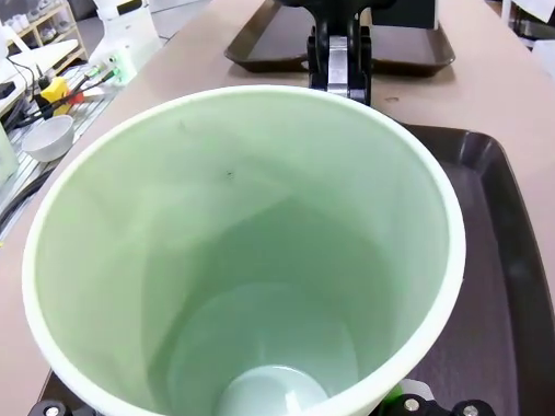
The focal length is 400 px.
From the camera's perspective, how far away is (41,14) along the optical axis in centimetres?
259.3

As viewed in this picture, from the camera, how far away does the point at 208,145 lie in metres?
0.129

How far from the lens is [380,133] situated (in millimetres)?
108

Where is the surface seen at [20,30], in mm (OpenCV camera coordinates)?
(-1916, -1389, 2357)

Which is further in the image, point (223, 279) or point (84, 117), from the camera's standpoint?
point (84, 117)

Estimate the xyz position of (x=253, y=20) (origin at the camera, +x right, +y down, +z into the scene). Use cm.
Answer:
(-3.4, -28.8, 56.3)

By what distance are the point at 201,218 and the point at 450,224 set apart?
89mm

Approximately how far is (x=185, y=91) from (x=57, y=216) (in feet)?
1.306

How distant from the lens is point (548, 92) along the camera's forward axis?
386mm

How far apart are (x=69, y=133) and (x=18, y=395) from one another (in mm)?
565

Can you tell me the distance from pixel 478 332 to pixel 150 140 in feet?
0.673

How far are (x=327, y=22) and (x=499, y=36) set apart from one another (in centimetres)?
49.8

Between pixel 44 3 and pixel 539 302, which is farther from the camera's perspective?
pixel 44 3

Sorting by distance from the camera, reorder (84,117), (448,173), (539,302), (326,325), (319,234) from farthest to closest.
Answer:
1. (84,117)
2. (448,173)
3. (539,302)
4. (326,325)
5. (319,234)

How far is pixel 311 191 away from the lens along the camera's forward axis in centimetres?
13.6

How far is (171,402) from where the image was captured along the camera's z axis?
13.7 cm

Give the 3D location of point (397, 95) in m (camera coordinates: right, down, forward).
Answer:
(0.126, -0.118, 0.394)

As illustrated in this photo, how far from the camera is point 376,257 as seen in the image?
5.02 inches

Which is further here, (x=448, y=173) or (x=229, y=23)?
(x=229, y=23)

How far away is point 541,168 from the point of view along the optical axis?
296 mm

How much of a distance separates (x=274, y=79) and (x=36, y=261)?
40.7 cm

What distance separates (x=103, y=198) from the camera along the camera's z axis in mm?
112

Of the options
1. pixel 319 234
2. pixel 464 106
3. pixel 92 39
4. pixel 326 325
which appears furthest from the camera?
pixel 92 39
